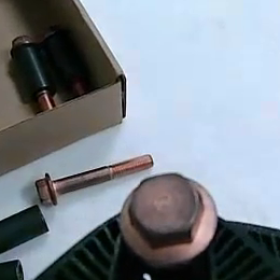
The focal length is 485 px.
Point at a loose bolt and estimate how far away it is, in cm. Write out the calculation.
Pixel: (96, 177)
Edges: (37, 192), (138, 172)
Span in pixels = √((138 - 37)² + (192 - 172)²) = 103 px
Real span ≈ 6.4 cm
Depth = focal length · real span / span in pixels = 485 · 6.4 / 103 = 30.1 cm
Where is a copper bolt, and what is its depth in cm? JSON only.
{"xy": [168, 215], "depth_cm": 11.2}
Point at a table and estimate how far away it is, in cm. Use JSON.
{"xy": [256, 110], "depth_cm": 35.5}
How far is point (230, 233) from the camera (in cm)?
11.5
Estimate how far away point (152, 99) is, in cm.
34.9
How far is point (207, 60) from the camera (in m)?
0.369
